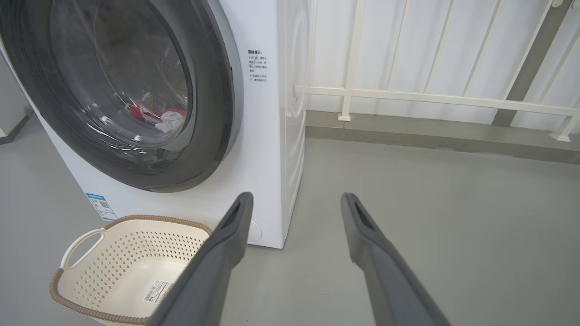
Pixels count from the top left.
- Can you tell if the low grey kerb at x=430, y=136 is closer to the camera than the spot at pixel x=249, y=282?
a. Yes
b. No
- b
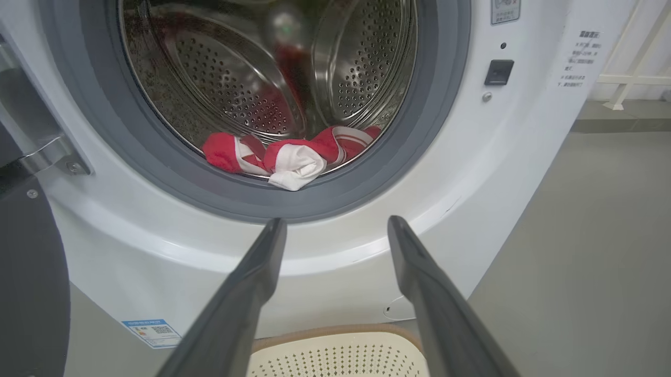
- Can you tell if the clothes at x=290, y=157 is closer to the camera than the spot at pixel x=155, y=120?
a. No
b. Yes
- a
